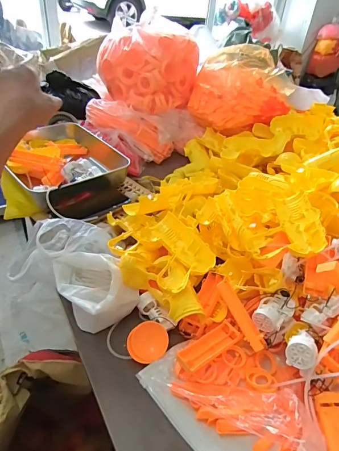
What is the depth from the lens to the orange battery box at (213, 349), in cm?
48.6
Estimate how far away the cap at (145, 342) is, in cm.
49.8
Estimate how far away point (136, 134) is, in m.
0.898
